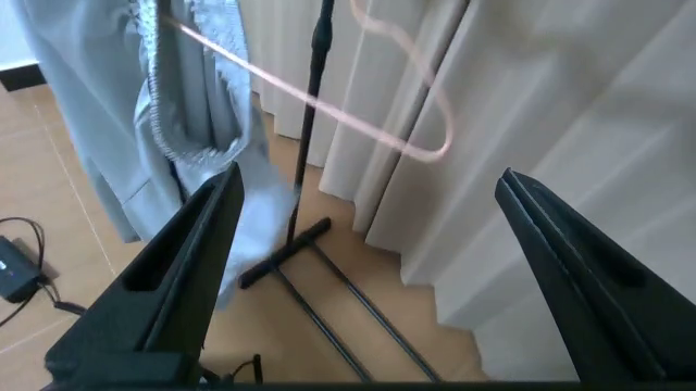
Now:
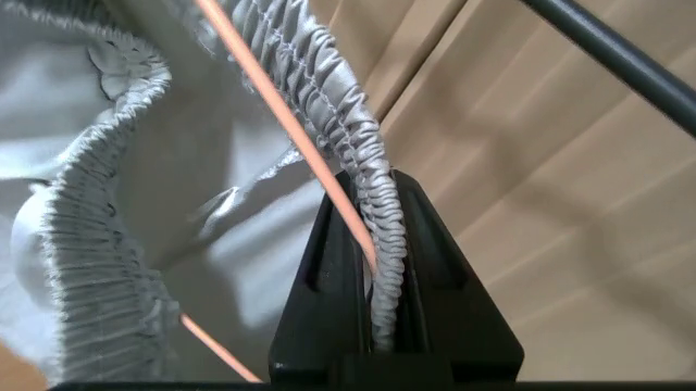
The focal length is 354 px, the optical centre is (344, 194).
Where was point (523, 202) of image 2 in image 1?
[602, 115]
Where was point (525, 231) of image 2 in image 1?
[609, 146]
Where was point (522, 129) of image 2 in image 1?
[589, 35]
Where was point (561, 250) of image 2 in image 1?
[654, 158]
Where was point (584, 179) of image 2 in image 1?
[672, 73]
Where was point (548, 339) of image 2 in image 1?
[652, 258]
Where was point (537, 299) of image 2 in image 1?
[633, 216]
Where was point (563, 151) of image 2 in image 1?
[642, 48]
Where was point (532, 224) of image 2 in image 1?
[615, 136]
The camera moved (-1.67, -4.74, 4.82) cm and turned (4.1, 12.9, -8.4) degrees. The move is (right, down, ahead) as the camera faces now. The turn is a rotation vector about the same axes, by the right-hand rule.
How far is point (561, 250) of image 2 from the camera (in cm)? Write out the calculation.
In image 1: (654, 158)
Lens distortion: small
Corrected for the turn = (654, 158) rotated by (-4.1, -12.9, 8.4) degrees = (535, 220)
Parallax in y = 220 − 250 = -30 px
Pixels from centre = 220 − 194 = 26 px
Depth = (focal length × move down − pixels from centre × move ahead) ÷ parallax = (354 × (-4.74) − 26 × 4.82) ÷ (-30) = (-1677.96 − 125.32) ÷ (-30) = -1803.28 ÷ (-30) = 60.1 cm
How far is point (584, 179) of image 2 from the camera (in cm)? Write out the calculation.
In image 1: (672, 73)
Lens distortion: small
Corrected for the turn = (672, 73) rotated by (-4.1, -12.9, 8.4) degrees = (554, 152)
Parallax in x = 554 − 584 = -30 px
Pixels from centre = 554 − 344 = 210 px
Depth = (focal length × move right − pixels from centre × move ahead) ÷ parallax = (354 × (-1.67) − 210 × 4.82) ÷ (-30) = (-591.18 − 1012.2) ÷ (-30) = -1603.38 ÷ (-30) = 53.4 cm
